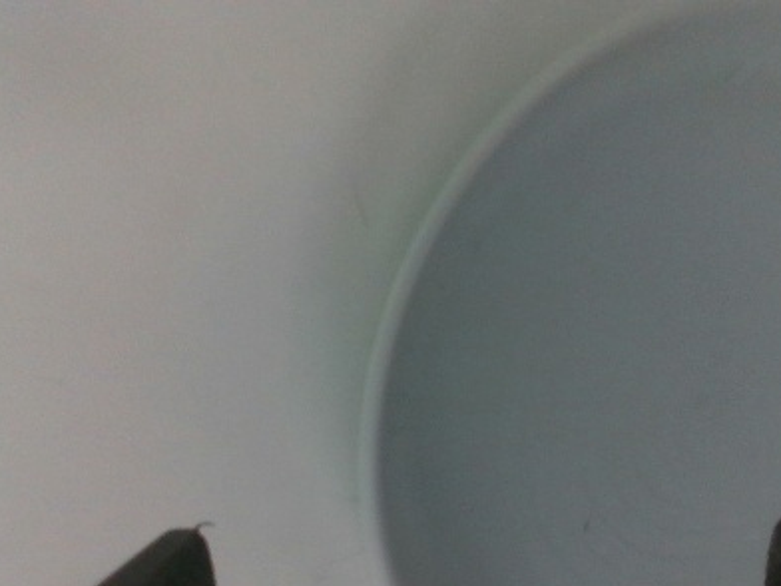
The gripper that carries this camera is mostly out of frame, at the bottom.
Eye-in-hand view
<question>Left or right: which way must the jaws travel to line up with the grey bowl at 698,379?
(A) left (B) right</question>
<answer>(B) right</answer>
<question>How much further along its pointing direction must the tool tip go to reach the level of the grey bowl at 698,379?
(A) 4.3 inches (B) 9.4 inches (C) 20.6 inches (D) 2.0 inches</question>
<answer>(A) 4.3 inches</answer>
